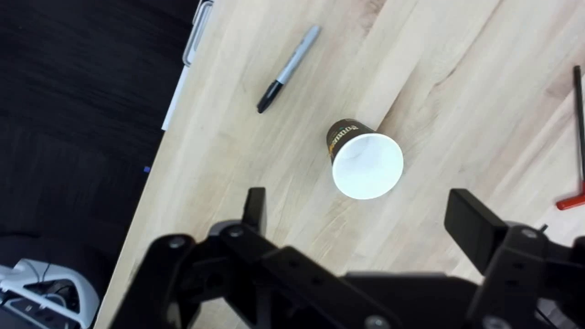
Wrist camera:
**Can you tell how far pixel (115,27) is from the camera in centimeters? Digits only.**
119.4

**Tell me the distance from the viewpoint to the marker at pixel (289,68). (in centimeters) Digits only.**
44.2

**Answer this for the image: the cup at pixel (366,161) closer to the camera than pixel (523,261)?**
No

